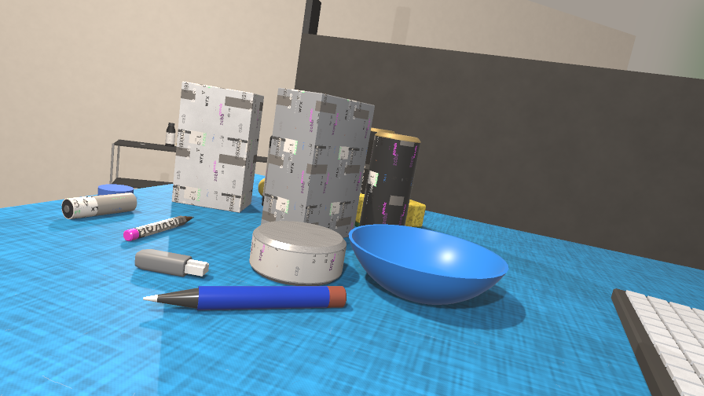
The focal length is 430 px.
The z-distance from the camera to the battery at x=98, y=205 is 17.4 inches.
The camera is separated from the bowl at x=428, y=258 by 17.4 inches.
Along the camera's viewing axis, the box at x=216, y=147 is 21.3 inches out.
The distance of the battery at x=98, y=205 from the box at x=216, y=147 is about 6.0 inches.
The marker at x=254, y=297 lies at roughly 11.7 inches from the camera.
